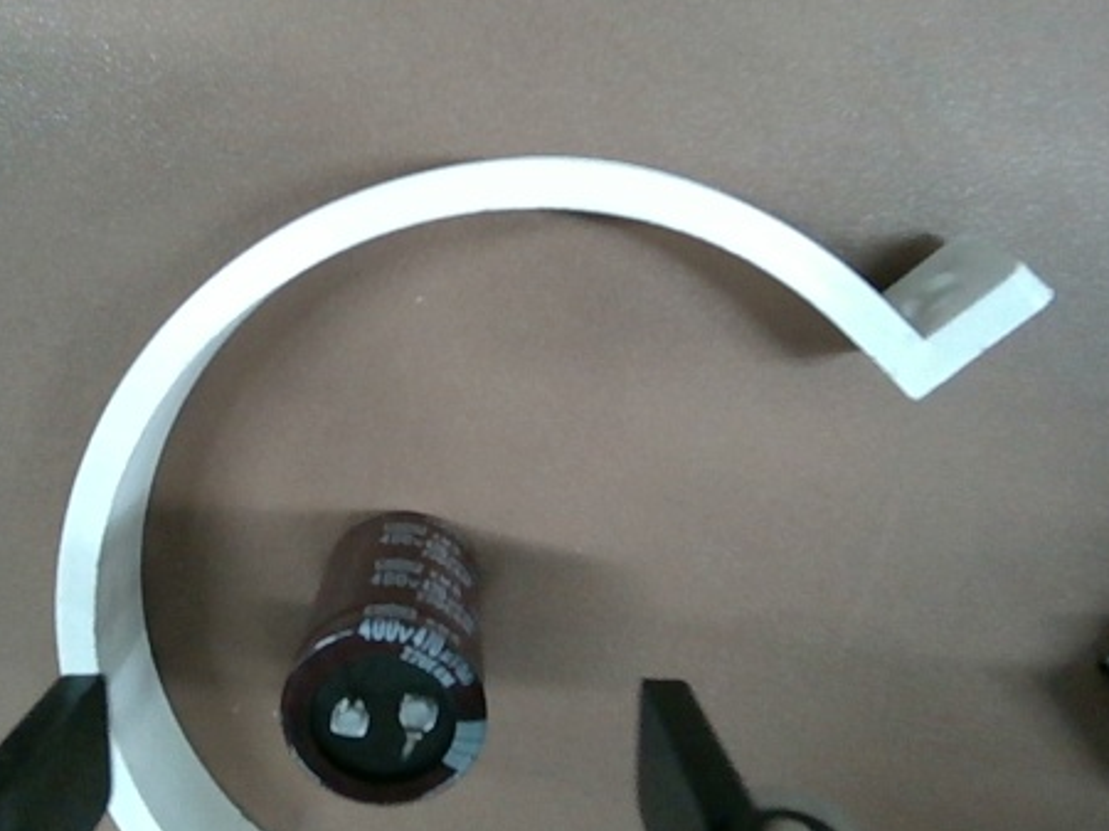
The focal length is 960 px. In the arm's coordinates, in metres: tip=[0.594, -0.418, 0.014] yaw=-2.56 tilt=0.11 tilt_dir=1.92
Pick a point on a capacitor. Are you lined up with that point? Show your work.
Capacitor: at (383, 659)
Going straight down, the gripper lands at: (374, 739)
Error right in the image ≈ 0.005 m
Error up in the image ≈ 0.027 m
Image right, in the arm's axes = (cos(yaw), sin(yaw)) = (cos(-2.56), sin(-2.56)) = (-0.836, -0.549)
Image up, in the arm's axes = (-sin(yaw), cos(yaw)) = (0.549, -0.836)
Move = error right × image right + error up × image up = 0.005 × (-0.836, -0.549) + 0.027 × (0.549, -0.836) = (0.011, -0.025) m
Goal = tip + move = (0.594, -0.418) + (0.011, -0.025) = (0.605, -0.443) m
Length of the move = √(0.011² + (-0.025)²) = 0.027 m
Lined up (within 0.02 m)? 0.027 ≥ 0.02, so no
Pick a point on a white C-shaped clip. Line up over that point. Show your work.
White C-shaped clip: at (452, 203)
Going straight down, the gripper lands at: (374, 739)
Error right in the image ≈ 0.015 m
Error up in the image ≈ 0.091 m
Image right, in the arm's axes = (cos(yaw), sin(yaw)) = (cos(-2.56), sin(-2.56)) = (-0.836, -0.549)
Image up, in the arm's axes = (-sin(yaw), cos(yaw)) = (0.549, -0.836)
Move = error right × image right + error up × image up = 0.015 × (-0.836, -0.549) + 0.091 × (0.549, -0.836) = (0.037, -0.084) m
Goal = tip + move = (0.594, -0.418) + (0.037, -0.084) = (0.631, -0.502) m
Length of the move = √(0.037² + (-0.084)²) = 0.092 m
Lined up before moving (within 0.02 m)? 0.092 ≥ 0.02, so no
